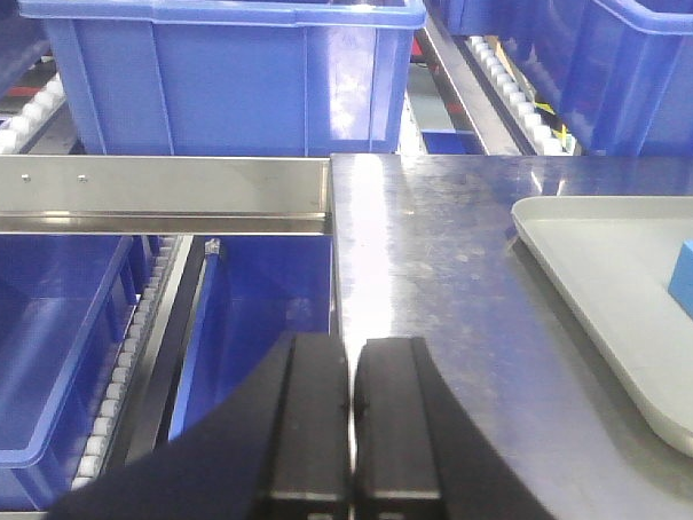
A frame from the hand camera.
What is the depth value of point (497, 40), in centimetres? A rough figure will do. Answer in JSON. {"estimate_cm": 89}
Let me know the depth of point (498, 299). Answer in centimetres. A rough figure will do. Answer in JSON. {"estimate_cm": 35}
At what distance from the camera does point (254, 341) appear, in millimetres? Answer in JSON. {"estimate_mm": 1069}
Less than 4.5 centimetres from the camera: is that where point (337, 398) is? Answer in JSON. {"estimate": false}
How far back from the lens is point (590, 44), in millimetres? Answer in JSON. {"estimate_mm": 592}
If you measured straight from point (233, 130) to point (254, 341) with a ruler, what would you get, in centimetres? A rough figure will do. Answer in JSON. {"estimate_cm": 59}
